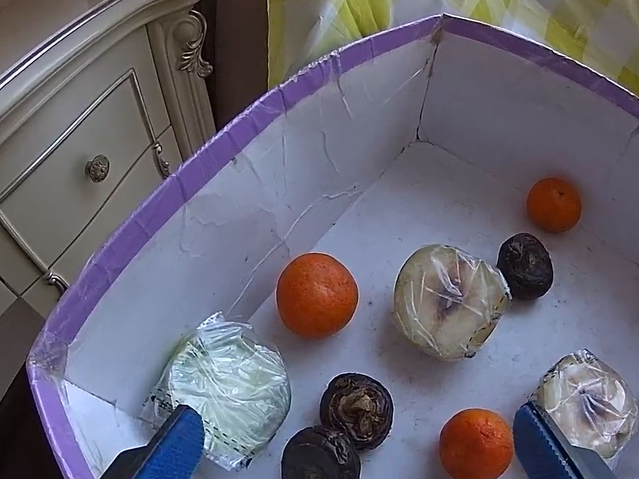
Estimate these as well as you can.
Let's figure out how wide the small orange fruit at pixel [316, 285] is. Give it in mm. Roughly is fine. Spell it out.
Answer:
forty-three millimetres
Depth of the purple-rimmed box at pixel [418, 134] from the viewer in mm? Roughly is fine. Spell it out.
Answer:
three hundred eleven millimetres
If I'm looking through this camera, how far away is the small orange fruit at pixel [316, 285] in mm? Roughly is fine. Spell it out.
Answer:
two hundred four millimetres
